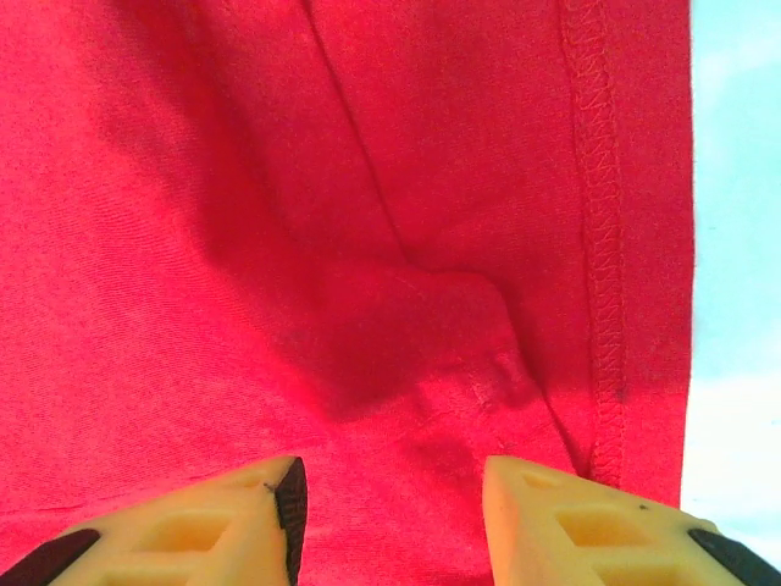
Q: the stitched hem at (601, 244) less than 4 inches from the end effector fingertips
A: yes
